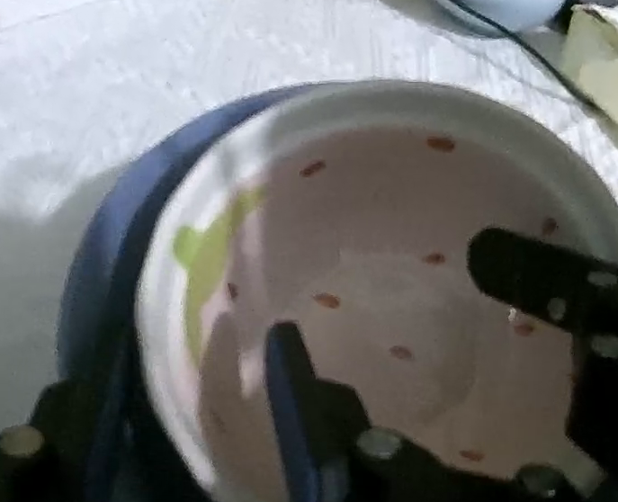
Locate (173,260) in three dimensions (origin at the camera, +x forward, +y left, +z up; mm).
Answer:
(123, 31, -2)

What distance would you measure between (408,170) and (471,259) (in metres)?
0.031

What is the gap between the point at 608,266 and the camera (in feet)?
0.364

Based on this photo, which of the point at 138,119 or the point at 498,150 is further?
the point at 138,119

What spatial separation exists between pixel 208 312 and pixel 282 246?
0.031 meters

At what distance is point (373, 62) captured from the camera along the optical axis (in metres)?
0.332

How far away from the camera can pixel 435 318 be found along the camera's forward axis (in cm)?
16.6

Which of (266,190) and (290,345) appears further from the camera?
(266,190)

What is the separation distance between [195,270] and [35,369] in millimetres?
104

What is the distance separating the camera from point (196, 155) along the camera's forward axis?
0.149 meters

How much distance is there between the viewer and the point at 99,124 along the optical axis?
0.897 feet

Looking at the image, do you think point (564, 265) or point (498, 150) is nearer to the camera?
point (564, 265)

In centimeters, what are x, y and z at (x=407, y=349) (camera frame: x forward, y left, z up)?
(16.3, -3.0, -3.0)

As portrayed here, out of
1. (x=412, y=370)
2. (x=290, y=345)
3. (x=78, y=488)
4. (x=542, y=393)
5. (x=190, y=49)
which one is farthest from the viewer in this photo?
(x=190, y=49)

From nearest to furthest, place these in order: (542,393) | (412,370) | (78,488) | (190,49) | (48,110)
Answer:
(78,488) → (542,393) → (412,370) → (48,110) → (190,49)

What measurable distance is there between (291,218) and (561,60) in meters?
0.284

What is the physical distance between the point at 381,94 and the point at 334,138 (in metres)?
0.018

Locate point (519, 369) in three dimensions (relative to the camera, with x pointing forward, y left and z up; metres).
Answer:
(0.148, -0.061, -0.034)

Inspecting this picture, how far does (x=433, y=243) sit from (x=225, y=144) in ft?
0.236

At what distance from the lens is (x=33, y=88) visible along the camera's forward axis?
0.286 meters

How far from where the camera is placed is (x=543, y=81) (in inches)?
13.43

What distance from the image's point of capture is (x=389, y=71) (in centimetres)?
32.8

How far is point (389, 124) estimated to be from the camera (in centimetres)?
14.9
